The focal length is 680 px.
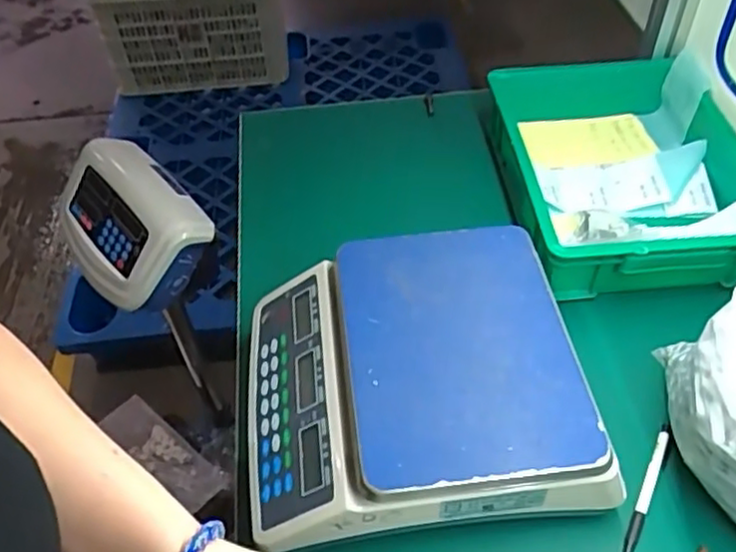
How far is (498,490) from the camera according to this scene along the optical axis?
19.35 inches

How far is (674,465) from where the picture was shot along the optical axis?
0.582m

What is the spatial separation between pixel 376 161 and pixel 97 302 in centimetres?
77.7

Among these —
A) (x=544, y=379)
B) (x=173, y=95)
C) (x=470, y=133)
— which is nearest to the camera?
(x=544, y=379)

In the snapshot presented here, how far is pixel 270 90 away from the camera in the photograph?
81.65 inches

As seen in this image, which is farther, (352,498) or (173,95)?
(173,95)

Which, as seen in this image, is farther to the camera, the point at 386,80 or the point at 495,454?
the point at 386,80

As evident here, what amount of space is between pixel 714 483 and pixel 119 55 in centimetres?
192.9

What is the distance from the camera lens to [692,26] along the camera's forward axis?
86.4 cm

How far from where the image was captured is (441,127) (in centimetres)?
100.6

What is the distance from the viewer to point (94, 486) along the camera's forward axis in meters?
0.361

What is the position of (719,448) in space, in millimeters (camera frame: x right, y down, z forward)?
(244, 120, 465)

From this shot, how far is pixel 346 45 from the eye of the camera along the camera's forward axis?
7.899 ft

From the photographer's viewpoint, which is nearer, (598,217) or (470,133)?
(598,217)

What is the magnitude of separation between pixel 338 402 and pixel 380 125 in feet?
2.039

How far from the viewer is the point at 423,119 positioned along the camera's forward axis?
997 millimetres

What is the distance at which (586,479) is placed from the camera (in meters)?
0.499

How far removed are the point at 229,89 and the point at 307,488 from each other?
178.2 cm

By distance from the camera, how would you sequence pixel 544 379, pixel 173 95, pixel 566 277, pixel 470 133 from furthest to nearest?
pixel 173 95
pixel 470 133
pixel 566 277
pixel 544 379

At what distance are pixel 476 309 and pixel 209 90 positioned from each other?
175.3 centimetres

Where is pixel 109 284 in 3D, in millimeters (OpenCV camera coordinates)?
(-349, 12, 920)

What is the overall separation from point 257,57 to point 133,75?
0.366m

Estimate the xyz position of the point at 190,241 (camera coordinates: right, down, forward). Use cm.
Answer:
(-23.1, -4.6, 88.9)
